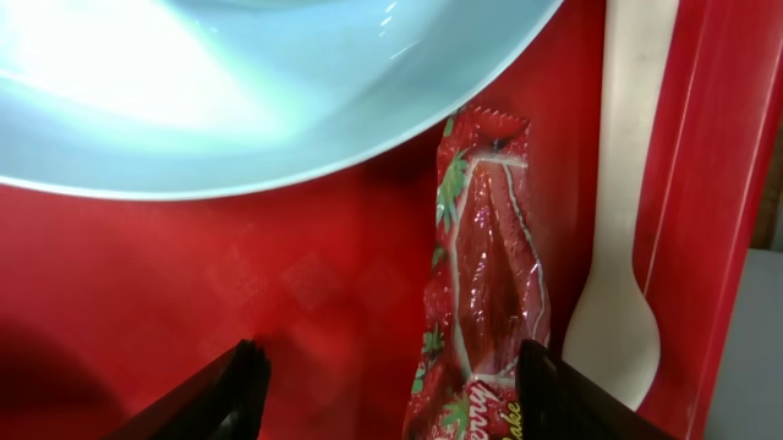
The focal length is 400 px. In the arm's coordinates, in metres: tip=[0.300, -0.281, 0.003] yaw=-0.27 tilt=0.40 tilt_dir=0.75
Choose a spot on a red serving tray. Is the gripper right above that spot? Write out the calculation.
Red serving tray: pixel (142, 281)
Going straight down, the gripper lands at: (380, 345)
Offset right in the picture ≈ -0.055 m
Offset up in the picture ≈ 0.019 m
Picture right, in the arm's axes = (cos(yaw), sin(yaw)) = (cos(-0.27), sin(-0.27)) = (0.964, -0.267)
Picture up, in the arm's axes = (-sin(yaw), cos(yaw)) = (0.267, 0.964)
Move = offset right * picture right + offset up * picture up = -0.055 * (0.964, -0.267) + 0.019 * (0.267, 0.964) = (-0.048, 0.033) m
New position = tip + move = (0.300, -0.281) + (-0.048, 0.033) = (0.252, -0.248) m
Length of the move = sqrt((-0.048)^2 + 0.033^2) = 0.058 m
Lined up (within 0.02 m)? 0.058 >= 0.02, so no
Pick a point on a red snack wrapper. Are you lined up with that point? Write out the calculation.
Red snack wrapper: pixel (485, 292)
Going straight down, the gripper lands at: (380, 345)
Offset right in the picture ≈ 0.025 m
Offset up in the picture ≈ 0.015 m
Picture right, in the arm's axes = (cos(yaw), sin(yaw)) = (cos(-0.27), sin(-0.27)) = (0.964, -0.267)
Picture up, in the arm's axes = (-sin(yaw), cos(yaw)) = (0.267, 0.964)
Move = offset right * picture right + offset up * picture up = 0.025 * (0.964, -0.267) + 0.015 * (0.267, 0.964) = (0.028, 0.008) m
New position = tip + move = (0.300, -0.281) + (0.028, 0.008) = (0.328, -0.273) m
Length of the move = sqrt(0.028^2 + 0.008^2) = 0.029 m
Lined up (within 0.02 m)? 0.029 >= 0.02, so no
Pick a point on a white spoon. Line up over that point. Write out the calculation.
White spoon: pixel (613, 342)
Going straight down, the gripper lands at: (380, 345)
Offset right in the picture ≈ 0.065 m
Offset up in the picture ≈ -0.002 m
Picture right, in the arm's axes = (cos(yaw), sin(yaw)) = (cos(-0.27), sin(-0.27)) = (0.964, -0.267)
Picture up, in the arm's axes = (-sin(yaw), cos(yaw)) = (0.267, 0.964)
Move = offset right * picture right + offset up * picture up = 0.065 * (0.964, -0.267) + (-0.002) * (0.267, 0.964) = (0.062, -0.019) m
New position = tip + move = (0.300, -0.281) + (0.062, -0.019) = (0.362, -0.300) m
Length of the move = sqrt(0.062^2 + (-0.019)^2) = 0.065 m
Already lined up (within 0.02 m)? 0.065 >= 0.02, so no
